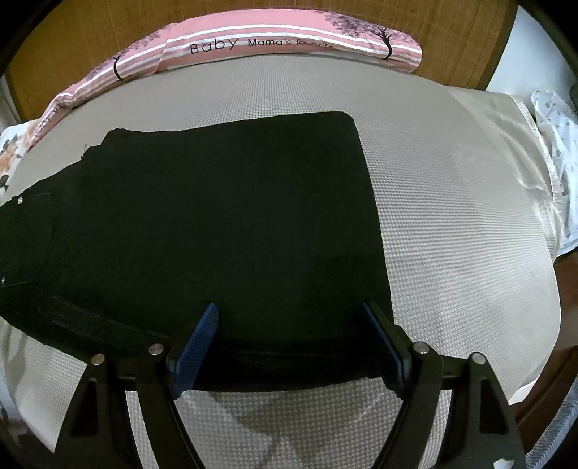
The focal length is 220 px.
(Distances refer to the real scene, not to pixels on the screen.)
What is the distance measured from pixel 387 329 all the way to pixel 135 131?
12.05 inches

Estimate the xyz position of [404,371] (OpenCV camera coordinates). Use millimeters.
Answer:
(41, 44, 61)

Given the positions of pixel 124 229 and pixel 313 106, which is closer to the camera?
pixel 124 229

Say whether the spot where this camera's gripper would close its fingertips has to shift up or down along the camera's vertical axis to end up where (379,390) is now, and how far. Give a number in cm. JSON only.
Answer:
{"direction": "down", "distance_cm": 5.5}

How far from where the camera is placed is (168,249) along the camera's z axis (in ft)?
0.436

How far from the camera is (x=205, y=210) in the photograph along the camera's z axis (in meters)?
0.146

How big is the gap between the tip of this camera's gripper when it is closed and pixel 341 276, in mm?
36

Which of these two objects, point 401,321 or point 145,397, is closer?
point 145,397

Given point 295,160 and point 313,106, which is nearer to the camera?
point 295,160

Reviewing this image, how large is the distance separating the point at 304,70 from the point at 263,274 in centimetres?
34.5

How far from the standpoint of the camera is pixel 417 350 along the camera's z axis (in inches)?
2.65

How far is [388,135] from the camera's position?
8.34 inches

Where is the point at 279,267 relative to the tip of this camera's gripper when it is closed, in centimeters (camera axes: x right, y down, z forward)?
(-0.6, -2.3, 0.2)

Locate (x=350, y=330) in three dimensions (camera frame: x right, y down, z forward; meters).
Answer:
(0.036, 0.049, 0.117)

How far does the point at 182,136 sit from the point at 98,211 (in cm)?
10.9

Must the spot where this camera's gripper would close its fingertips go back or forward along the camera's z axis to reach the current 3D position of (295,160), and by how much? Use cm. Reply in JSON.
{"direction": "forward", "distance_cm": 3.9}

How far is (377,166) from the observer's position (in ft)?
0.615

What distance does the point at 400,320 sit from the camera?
0.423 feet

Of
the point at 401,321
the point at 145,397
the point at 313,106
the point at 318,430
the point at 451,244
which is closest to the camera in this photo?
the point at 145,397

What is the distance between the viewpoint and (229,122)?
19.6 centimetres

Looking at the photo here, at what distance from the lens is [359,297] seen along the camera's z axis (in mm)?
125

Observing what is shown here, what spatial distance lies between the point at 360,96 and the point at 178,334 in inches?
13.23

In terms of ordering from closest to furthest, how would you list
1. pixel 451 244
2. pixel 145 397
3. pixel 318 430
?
1. pixel 145 397
2. pixel 318 430
3. pixel 451 244

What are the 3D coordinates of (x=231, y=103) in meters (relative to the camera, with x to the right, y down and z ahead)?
(-0.069, -0.176, 0.229)

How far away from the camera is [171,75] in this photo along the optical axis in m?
0.290

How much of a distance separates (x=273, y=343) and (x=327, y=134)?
17.8 centimetres

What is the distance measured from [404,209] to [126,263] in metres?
0.219
